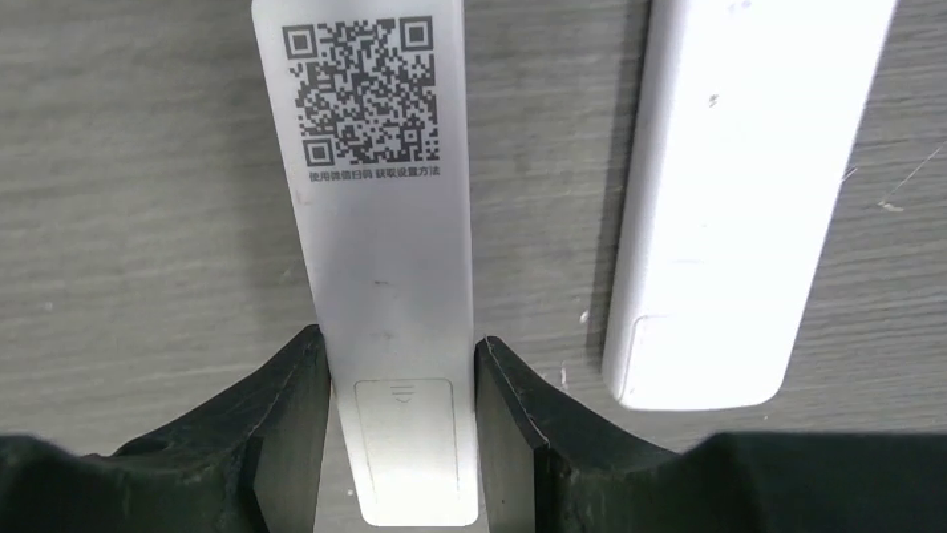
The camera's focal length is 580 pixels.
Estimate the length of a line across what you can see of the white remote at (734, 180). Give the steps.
True size ≈ 5.4 cm
Endpoints: (631, 166), (836, 194)
Size in the image = √((836 − 631)² + (194 − 166)²) = 207 px
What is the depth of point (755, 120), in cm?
14.3
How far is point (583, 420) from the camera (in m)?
0.090
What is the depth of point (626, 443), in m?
0.079
